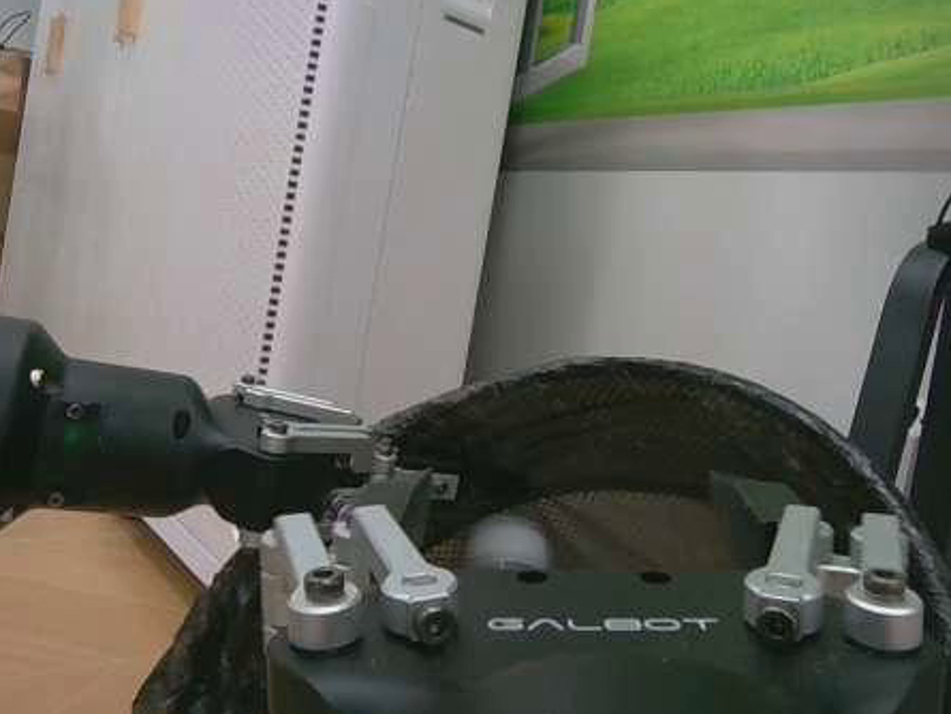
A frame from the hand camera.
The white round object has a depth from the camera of 32.6 cm.
